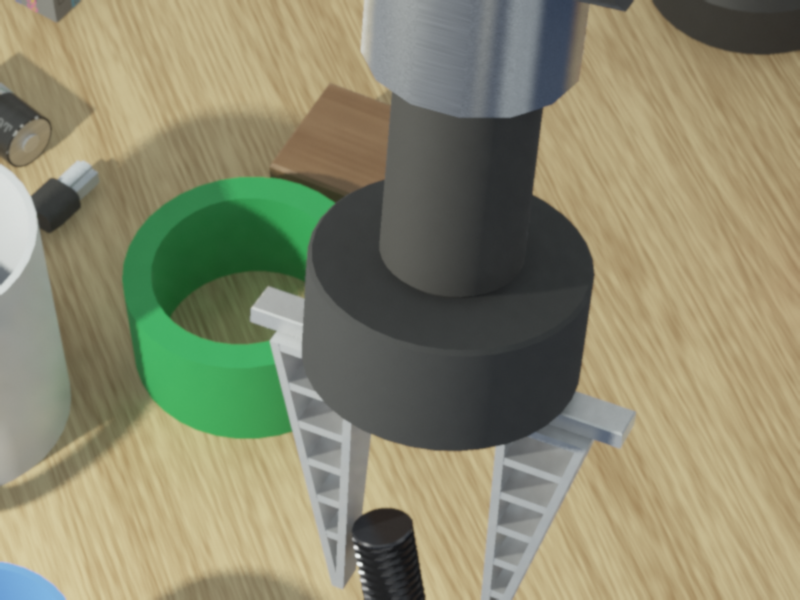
<question>Does the plug located at <63, 195> fall at a range of less than 0.62 meters from the camera?</question>
<answer>no</answer>
<question>Work out how far the spot at pixel <660, 145> is from the camera's viewpoint.</question>
<answer>roughly 1.28 meters</answer>
<question>Need to know the nearer one: the spot at pixel <635, 208> or the spot at pixel <399, 145>.</question>
<answer>the spot at pixel <399, 145></answer>
<question>I need to know which of the spot at pixel <506, 139> and the spot at pixel <376, 167> is farther from the camera.</question>
<answer>the spot at pixel <376, 167></answer>
<question>Please report the distance between the lens and the spot at pixel <765, 2>.</question>
<answer>roughly 1.28 meters</answer>
<question>how far is the spot at pixel <399, 145> from the plug located at <63, 195> in real life</question>
<answer>roughly 0.48 meters</answer>
